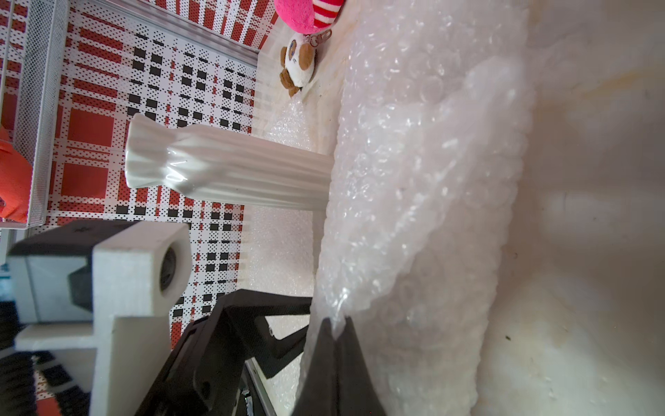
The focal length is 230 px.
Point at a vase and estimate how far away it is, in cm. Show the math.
Location: (231, 173)
Opposite edges: (222, 202), (233, 132)
Size in pixels = √((233 − 222)² + (202 − 132)²) = 71 px
Physical size ≈ 5.7 cm
Depth = focal length × physical size / size in pixels = 230 × 5.7 / 71 = 18.5 cm
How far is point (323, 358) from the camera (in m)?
0.071
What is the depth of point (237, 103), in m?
0.721
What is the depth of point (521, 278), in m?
0.117
